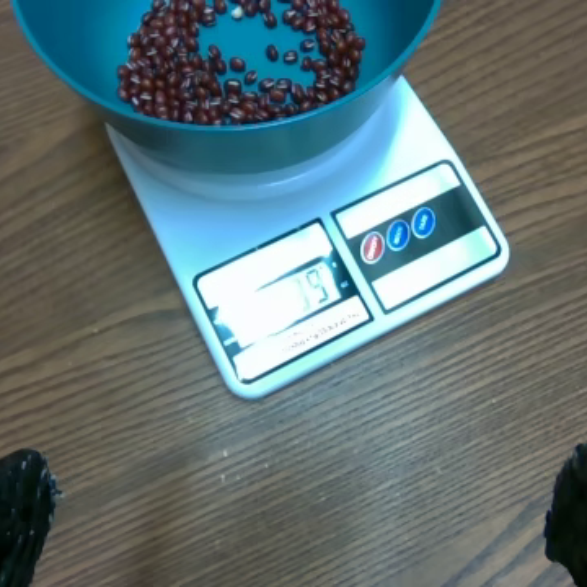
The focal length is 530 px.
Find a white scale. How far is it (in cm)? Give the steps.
Position in the image: (318, 250)
Edge pixels: (172, 268), (442, 133)
Apparent span = √((442 - 172)² + (268 - 133)²) = 302 px
Physical span ≈ 15.0 cm
Depth = focal length × physical span / apparent span = 530 × 15.0 / 302 = 26.3 cm
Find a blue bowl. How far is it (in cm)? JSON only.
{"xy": [75, 30], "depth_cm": 22.2}
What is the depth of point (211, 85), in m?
0.251
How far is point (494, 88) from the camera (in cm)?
30.6
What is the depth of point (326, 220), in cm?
25.4
